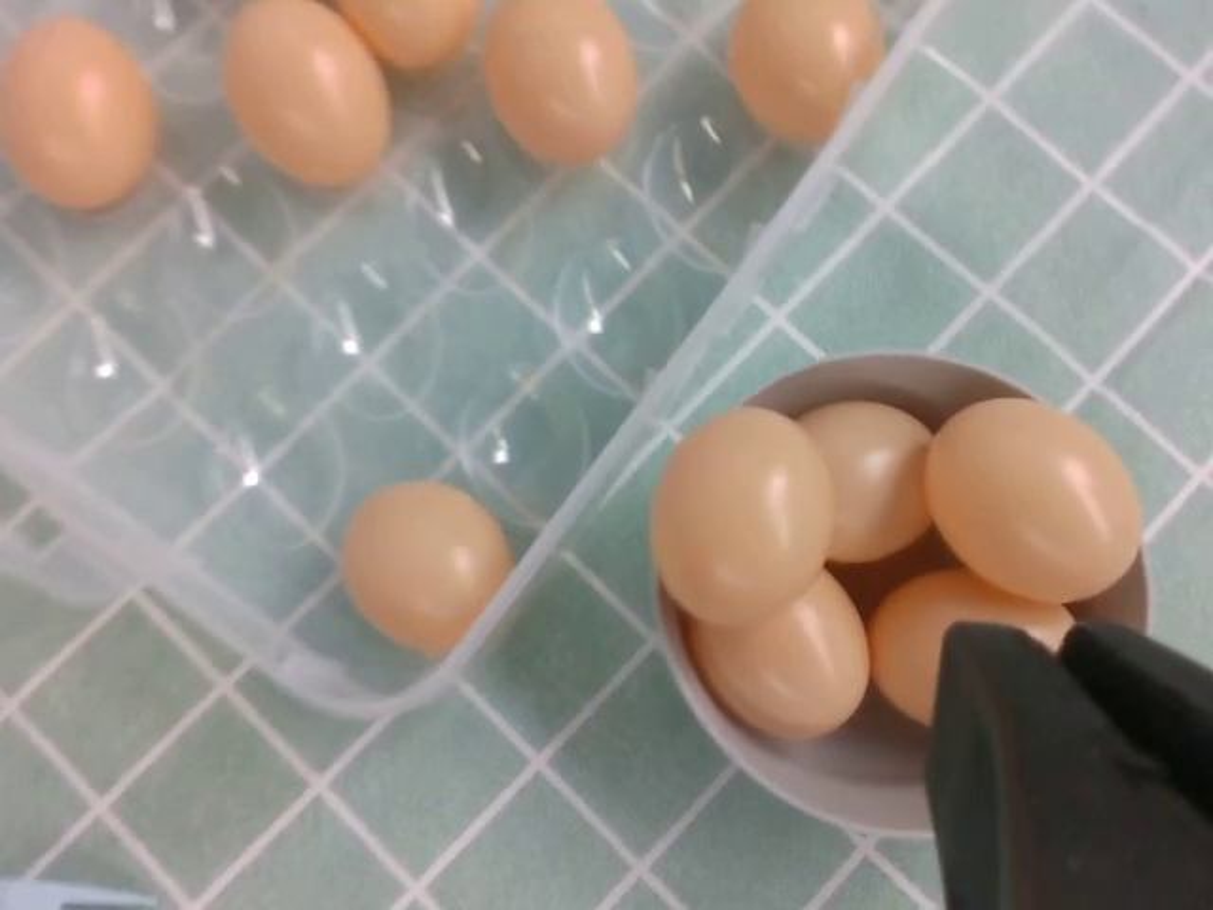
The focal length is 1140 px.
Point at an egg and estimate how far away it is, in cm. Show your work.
Pixel: (427, 564)
Edge pixels: (372, 625), (468, 496)
Size in the image = √((468 − 372)² + (625 − 496)²) = 161 px
Actual size ≈ 4.1 cm
Depth = focal length × actual size ÷ size in the image = 1140 × 4.1 ÷ 161 = 29.0 cm
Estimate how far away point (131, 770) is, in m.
0.309
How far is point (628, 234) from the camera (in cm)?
33.9
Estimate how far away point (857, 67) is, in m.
0.309
